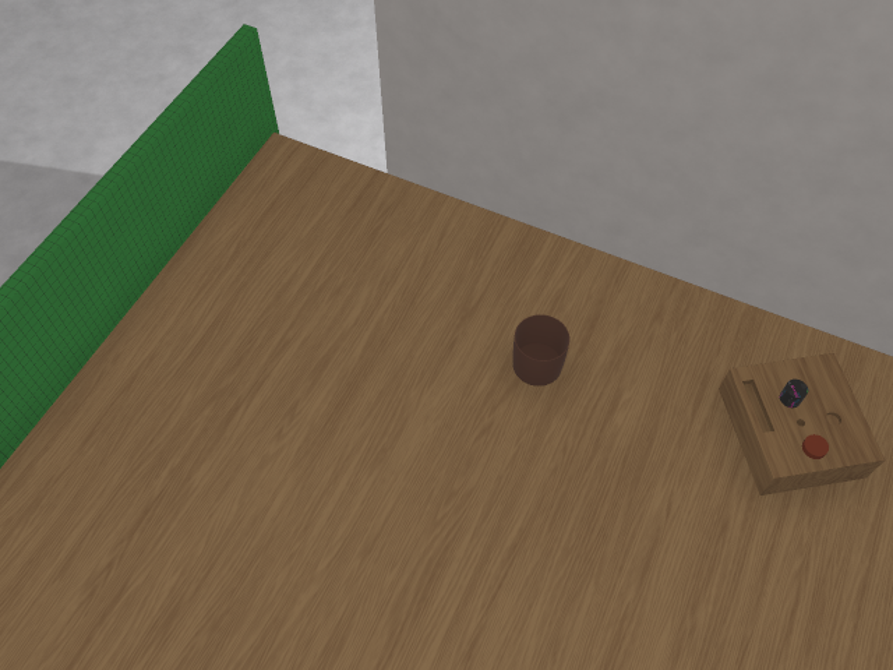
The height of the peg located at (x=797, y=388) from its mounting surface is 2.4 centimeters.
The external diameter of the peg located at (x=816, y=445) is 2.6 centimeters.
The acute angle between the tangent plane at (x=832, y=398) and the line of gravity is 90°.
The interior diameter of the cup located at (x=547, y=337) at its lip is 6.3 centimeters.
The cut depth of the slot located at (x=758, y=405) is 0.9 centimeters.
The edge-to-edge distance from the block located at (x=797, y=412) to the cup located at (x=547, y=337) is 18.9 centimeters.
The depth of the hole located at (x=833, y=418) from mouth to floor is 0.6 centimeters.
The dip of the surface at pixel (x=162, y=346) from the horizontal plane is 0°.
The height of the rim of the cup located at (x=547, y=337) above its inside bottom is 6.0 centimeters.
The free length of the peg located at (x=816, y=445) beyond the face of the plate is 0.8 centimeters.
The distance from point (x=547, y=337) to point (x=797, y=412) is 30.0 centimeters.
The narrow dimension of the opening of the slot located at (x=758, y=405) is 1.3 centimeters.
